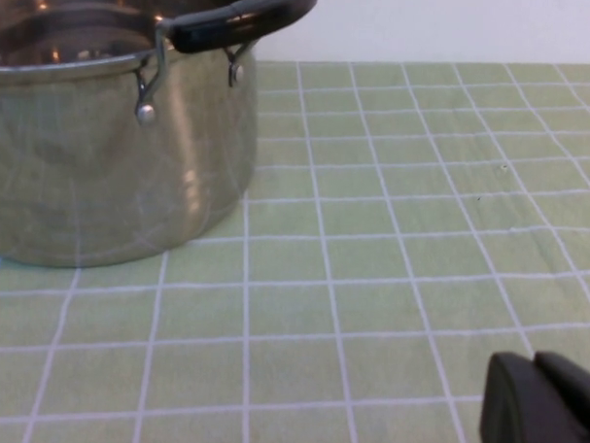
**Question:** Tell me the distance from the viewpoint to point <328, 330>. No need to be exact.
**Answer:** The camera is 30 centimetres from point <328, 330>.

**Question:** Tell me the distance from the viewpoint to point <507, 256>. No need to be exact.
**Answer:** The camera is 35 centimetres from point <507, 256>.

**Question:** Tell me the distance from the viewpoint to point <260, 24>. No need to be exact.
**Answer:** The camera is 24 centimetres from point <260, 24>.

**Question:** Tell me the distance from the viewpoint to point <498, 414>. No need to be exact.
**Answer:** The camera is 11 centimetres from point <498, 414>.

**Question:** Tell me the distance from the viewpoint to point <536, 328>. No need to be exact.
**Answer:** The camera is 31 centimetres from point <536, 328>.

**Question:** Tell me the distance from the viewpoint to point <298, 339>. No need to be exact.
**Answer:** The camera is 30 centimetres from point <298, 339>.

